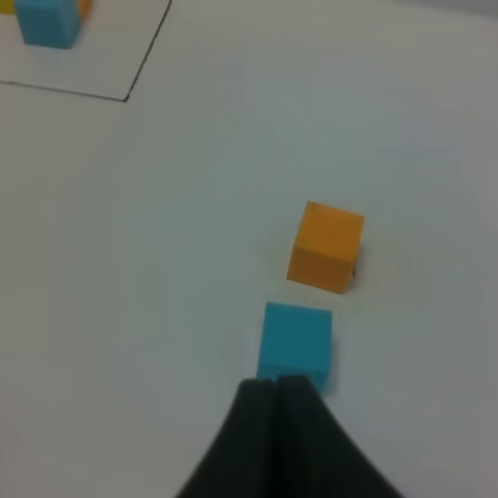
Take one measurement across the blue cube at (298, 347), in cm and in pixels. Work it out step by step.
True span ~ 3.9 cm
Opposite edges: (262, 342), (331, 352)
Span in the image = sqrt((331 - 262)**2 + (352 - 342)**2) = 70 px
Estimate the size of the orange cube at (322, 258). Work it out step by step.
True span ~ 5.4 cm
Opposite edges: (315, 286), (337, 209)
Span in the image = sqrt((337 - 315)**2 + (286 - 209)**2) = 80 px
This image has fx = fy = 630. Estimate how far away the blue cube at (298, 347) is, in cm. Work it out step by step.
Distance from the camera = focal length * true span / span in the image = 630 * 3.9 / 70 = 35.1 cm
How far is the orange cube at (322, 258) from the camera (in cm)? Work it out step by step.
Distance from the camera = focal length * true span / span in the image = 630 * 5.4 / 80 = 42.5 cm
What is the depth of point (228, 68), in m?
0.561
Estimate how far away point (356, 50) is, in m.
0.593
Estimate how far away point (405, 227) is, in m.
0.465
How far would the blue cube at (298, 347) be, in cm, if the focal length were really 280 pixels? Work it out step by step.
Distance from the camera = focal length * true span / span in the image = 280 * 3.9 / 70 = 15.6 cm
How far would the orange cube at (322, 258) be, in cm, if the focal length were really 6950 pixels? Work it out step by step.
Distance from the camera = focal length * true span / span in the image = 6950 * 5.4 / 80 = 469.1 cm
